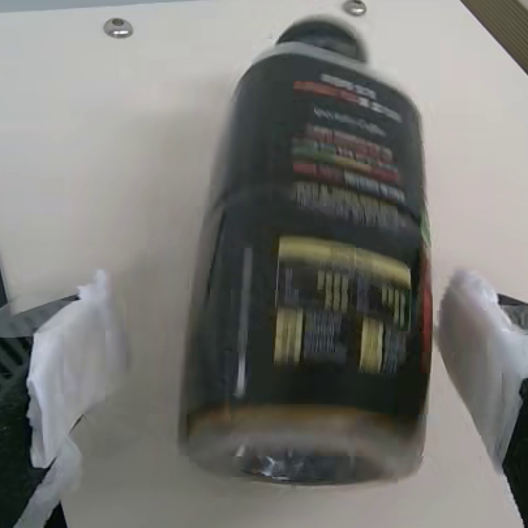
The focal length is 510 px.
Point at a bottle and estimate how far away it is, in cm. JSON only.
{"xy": [310, 271], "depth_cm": 10.6}
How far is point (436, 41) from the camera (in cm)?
29.9
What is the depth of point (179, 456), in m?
0.157
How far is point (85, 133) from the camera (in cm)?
21.0
